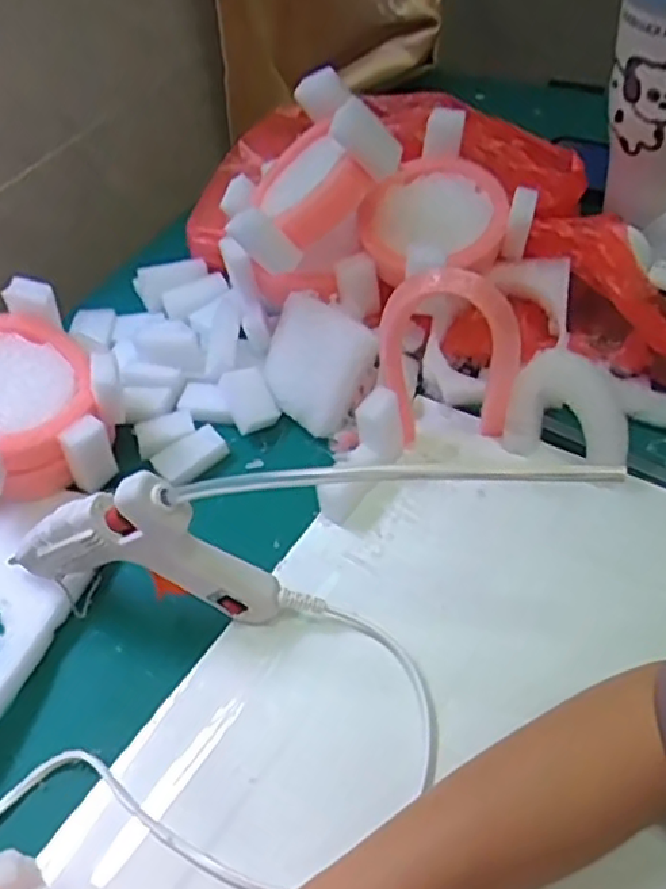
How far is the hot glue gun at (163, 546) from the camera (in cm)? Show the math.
Edge pixels: (18, 547), (280, 606)
Actual size ≈ 14.2 cm
Apparent size = sqrt((280 - 18)^2 + (606 - 547)^2) = 269 px
Focal length ≈ 770 px
Distance = focal length * actual size / apparent size = 770 * 14.2 / 269 = 40.6 cm
